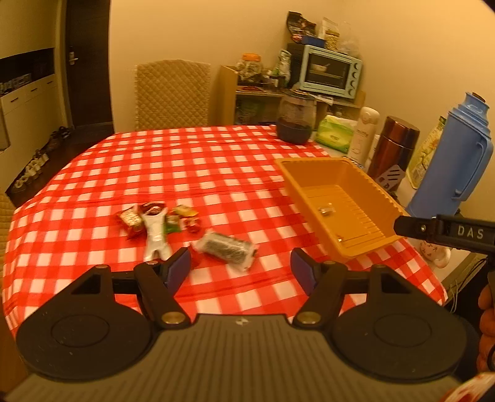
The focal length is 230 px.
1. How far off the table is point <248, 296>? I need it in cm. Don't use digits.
Zero centimetres.
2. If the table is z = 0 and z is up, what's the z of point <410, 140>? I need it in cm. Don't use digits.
Sixteen centimetres.
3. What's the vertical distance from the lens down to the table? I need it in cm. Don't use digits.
Twenty-nine centimetres.
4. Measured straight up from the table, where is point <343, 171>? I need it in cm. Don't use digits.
Four centimetres.
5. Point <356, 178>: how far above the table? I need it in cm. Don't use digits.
Five centimetres.
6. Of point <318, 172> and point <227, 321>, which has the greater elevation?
Point <227, 321>.
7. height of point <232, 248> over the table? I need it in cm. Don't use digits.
Two centimetres.
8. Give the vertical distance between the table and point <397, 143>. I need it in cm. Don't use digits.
Fourteen centimetres.
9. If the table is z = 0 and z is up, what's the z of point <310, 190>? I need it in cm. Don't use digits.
Zero centimetres.
